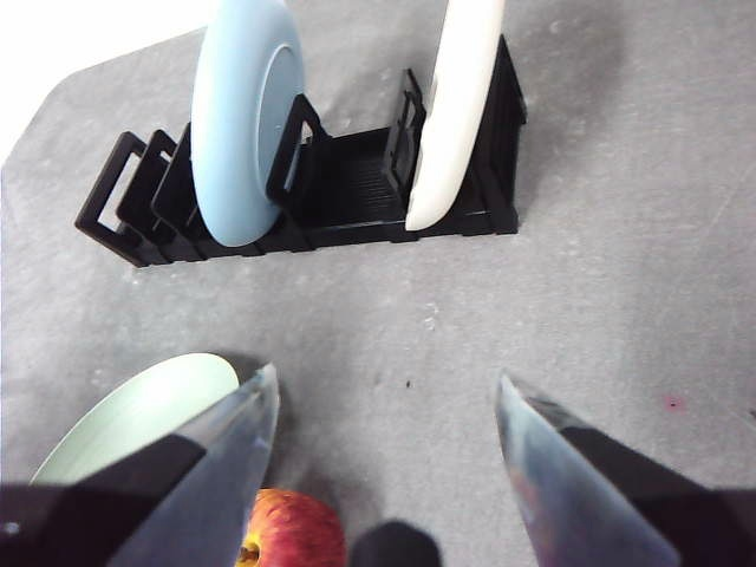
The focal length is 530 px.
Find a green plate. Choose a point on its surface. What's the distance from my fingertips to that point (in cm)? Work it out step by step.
Where the fingertips would meet: pixel (386, 384), depth ≈ 13.4 cm
Green plate: pixel (142, 414), depth ≈ 44.0 cm
Ahead = object depth - fingertip depth = 44.0 - 13.4 = 30.6 cm
Right of the fingertips ≈ -20.1 cm
Down from the fingertips ≈ 8.3 cm
Total distance = √(ahead² + right² + down²) = √(30.6² + (-20.1)² + 8.3²) = 37.5 cm
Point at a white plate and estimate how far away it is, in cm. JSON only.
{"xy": [455, 113], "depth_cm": 26.4}
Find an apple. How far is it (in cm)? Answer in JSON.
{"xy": [295, 532], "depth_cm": 28.3}
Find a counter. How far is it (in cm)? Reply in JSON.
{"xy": [638, 272], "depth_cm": 33.1}
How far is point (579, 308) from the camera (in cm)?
33.6
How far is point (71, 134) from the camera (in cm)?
79.2
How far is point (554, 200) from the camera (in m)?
0.38
